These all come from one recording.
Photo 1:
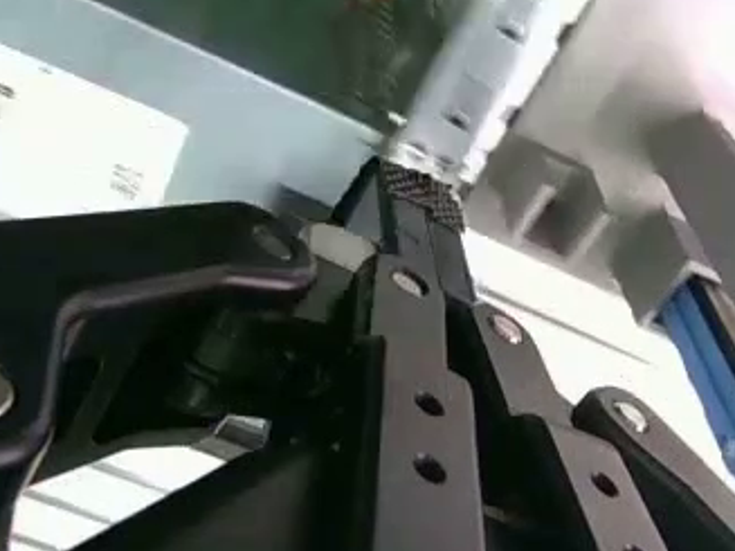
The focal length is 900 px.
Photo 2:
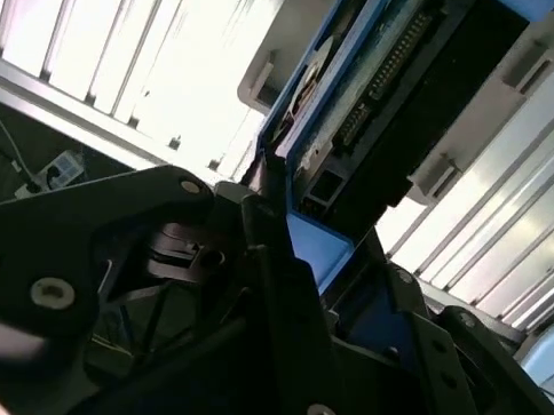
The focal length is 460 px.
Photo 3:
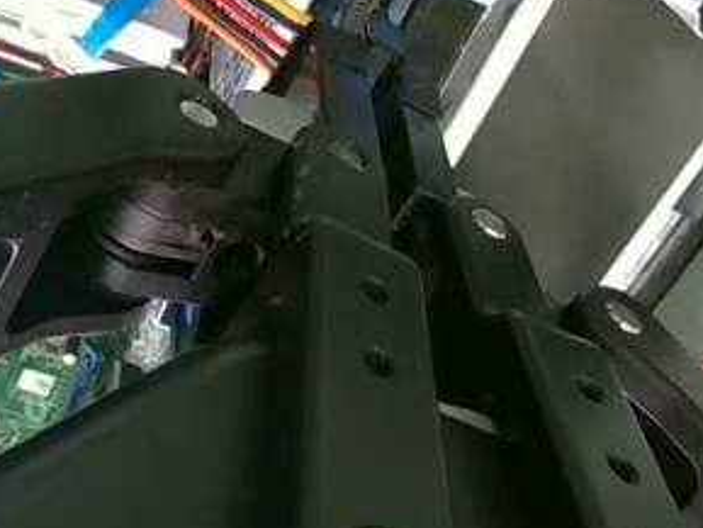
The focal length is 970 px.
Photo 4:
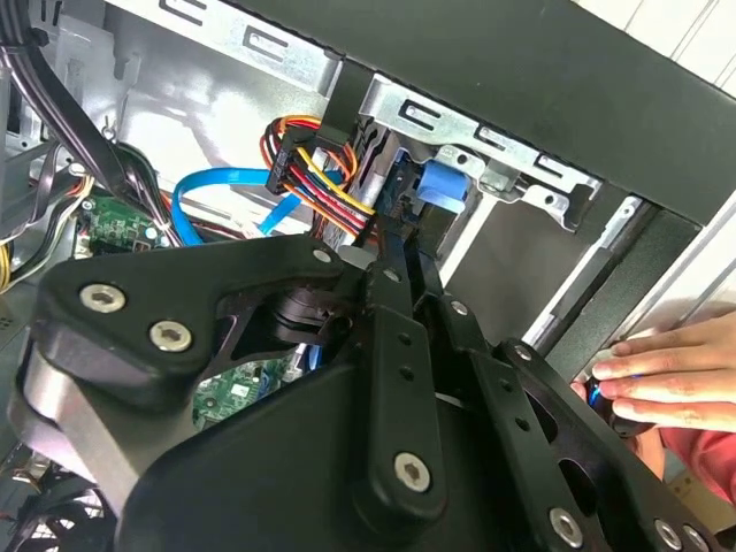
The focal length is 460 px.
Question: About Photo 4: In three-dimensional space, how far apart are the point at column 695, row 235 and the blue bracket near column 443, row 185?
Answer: 86 mm.

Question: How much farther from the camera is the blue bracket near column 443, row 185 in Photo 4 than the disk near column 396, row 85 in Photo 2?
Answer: 43 mm.

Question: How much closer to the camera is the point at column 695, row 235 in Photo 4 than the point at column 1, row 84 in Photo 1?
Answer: 52 mm.

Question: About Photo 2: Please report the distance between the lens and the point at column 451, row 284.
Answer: 485 mm.

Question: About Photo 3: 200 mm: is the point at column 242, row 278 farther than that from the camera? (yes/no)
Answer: No.

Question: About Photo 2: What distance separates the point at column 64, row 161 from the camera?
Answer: 1308 mm.

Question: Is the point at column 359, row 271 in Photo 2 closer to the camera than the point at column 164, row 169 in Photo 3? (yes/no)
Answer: No.

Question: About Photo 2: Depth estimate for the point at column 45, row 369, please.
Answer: 62 mm.

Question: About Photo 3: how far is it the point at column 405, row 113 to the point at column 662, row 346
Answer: 52 mm.

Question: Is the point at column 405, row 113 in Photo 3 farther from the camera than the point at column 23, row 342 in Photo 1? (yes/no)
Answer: Yes.

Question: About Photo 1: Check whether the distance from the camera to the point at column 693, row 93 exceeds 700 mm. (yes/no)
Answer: No.

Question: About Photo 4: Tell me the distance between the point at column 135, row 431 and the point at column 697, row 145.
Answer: 165 mm.

